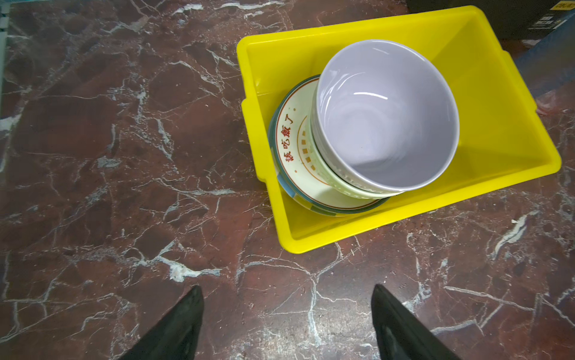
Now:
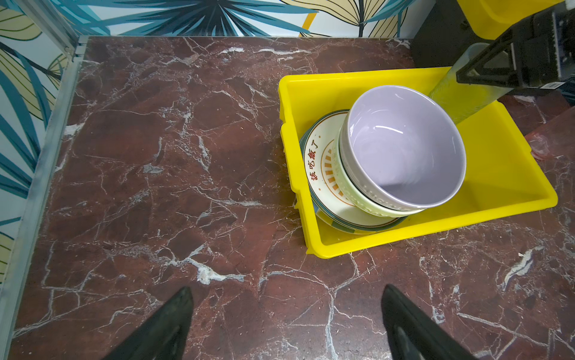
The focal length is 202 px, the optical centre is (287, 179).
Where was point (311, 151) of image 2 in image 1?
[285, 128]
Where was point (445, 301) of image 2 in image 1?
[432, 275]
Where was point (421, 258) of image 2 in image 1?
[409, 234]
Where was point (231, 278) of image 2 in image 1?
[207, 273]
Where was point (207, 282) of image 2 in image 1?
[180, 279]
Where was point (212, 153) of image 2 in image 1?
[175, 138]
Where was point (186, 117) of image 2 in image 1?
[140, 97]
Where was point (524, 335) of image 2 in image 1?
[511, 302]
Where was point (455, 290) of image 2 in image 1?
[444, 264]
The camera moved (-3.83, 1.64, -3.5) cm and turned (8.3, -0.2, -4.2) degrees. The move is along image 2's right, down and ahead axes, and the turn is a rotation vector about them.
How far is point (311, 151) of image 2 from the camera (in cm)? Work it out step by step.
Match in image 1: (285, 128)
Lens distortion: small
Corrected for the turn = (285, 128) rotated by (-8.3, 0.2, 4.2) degrees = (288, 158)
Parallax in x = 288 − 311 = -23 px
Pixels from centre = 288 − 287 = 1 px
Depth = (focal length × move right − pixels from centre × move ahead) / parallax = (202 × (-3.83) − 1 × (-3.5)) / (-23) = (-773.66 − (-3.5)) / (-23) = -770.16 / (-23) = 33.5 cm
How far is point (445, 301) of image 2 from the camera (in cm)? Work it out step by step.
Match in image 1: (432, 275)
Lens distortion: small, but non-square pixels can throw off triangulation
Estimated depth ≈ 31.2 cm
